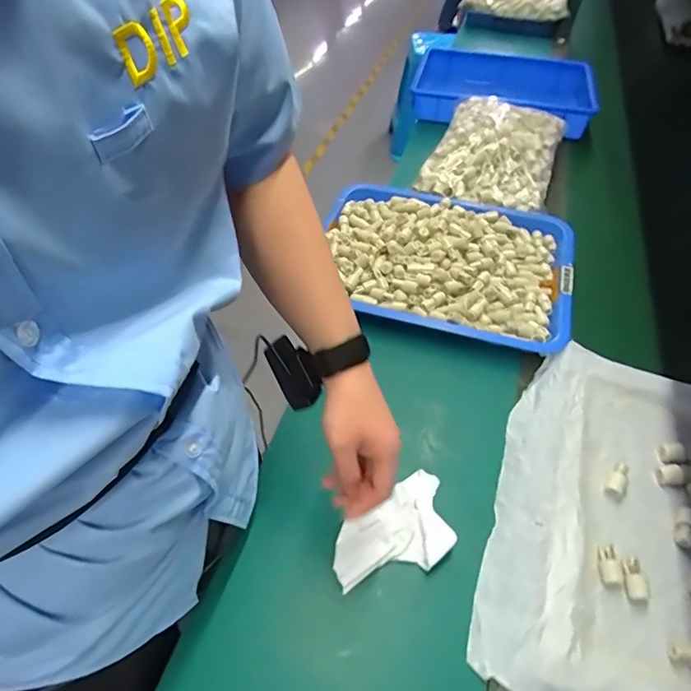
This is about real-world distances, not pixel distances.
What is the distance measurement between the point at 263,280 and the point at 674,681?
1.821 feet

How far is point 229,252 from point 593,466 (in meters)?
0.527

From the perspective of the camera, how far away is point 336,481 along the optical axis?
46.1 centimetres

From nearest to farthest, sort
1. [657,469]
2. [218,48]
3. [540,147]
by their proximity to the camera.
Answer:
[218,48], [657,469], [540,147]

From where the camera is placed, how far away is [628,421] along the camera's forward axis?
0.659m

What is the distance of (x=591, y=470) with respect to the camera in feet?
2.040

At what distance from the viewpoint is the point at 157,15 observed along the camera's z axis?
21.5 cm

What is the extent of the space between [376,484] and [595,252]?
3.185 ft

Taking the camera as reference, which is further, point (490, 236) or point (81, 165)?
point (490, 236)

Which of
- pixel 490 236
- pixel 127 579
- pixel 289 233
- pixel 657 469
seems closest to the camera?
pixel 127 579

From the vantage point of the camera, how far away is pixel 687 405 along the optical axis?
2.183 ft

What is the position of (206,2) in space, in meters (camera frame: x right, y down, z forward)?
(-0.068, -0.168, 0.241)

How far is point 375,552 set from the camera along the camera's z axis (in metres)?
0.529

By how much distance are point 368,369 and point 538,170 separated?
2.395ft

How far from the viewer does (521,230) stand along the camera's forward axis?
91.2 centimetres

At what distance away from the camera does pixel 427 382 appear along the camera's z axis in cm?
72.2

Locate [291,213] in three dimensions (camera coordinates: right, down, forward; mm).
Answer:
(-47, -115, 428)

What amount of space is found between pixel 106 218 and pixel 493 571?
1.684 ft

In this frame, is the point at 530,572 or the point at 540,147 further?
the point at 540,147

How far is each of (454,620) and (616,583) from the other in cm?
18.5

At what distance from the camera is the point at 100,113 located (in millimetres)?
203

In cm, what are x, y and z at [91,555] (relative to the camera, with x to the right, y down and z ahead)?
(-15.5, 12.9, 30.0)

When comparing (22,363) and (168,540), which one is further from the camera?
(168,540)
